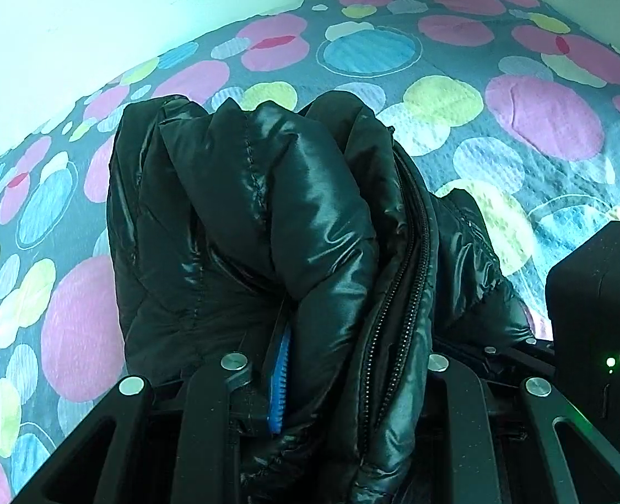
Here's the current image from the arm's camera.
The spotted cover at x=546, y=123 appears at a camera distance of 30.7 cm.
Straight-line distance, the spotted cover at x=546, y=123 to the zipper at x=409, y=244: 35.0 cm.
In camera coordinates, the spot at x=459, y=126 has a depth of 33.1 cm.
Checking the zipper at x=409, y=244 against the bed at x=467, y=30, the one with less depth is the zipper.
Behind the spot at x=424, y=230, at a greater camera distance, sits the spot at x=161, y=27, by 46.6 cm.
From the look of it, the spot at x=426, y=419 is 7.2 cm from the camera.
